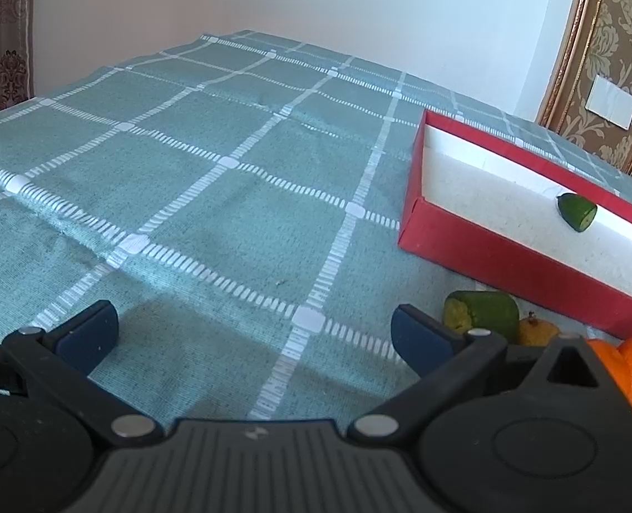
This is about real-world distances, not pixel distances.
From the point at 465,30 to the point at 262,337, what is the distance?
2.812ft

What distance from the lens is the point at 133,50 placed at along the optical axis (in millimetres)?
764

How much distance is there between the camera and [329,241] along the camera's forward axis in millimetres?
227

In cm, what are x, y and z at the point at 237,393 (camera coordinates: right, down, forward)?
(-2.7, 5.0, 14.1)

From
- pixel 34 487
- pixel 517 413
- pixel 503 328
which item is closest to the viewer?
pixel 34 487

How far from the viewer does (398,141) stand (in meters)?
0.372

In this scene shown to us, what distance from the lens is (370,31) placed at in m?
0.765

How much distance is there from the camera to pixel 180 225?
0.201 meters

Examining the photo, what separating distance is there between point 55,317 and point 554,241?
332 millimetres

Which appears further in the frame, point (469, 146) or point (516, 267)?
point (469, 146)

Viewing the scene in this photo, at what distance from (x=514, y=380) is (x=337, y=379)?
0.077 metres

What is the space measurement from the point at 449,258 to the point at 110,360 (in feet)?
0.583

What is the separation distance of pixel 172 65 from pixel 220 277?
323 millimetres

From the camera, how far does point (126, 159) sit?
23.6 cm

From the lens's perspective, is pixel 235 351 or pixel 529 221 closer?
pixel 235 351

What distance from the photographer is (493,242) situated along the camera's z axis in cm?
20.9

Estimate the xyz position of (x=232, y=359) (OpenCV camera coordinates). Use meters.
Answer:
(-0.031, 0.039, 0.151)

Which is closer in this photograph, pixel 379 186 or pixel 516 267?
pixel 516 267

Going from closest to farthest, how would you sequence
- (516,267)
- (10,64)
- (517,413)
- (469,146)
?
(517,413) → (516,267) → (469,146) → (10,64)

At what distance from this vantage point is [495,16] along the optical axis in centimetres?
73.5

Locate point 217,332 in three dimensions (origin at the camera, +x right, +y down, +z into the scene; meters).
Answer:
(-0.038, 0.031, 0.160)

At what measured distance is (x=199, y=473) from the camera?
0.171ft
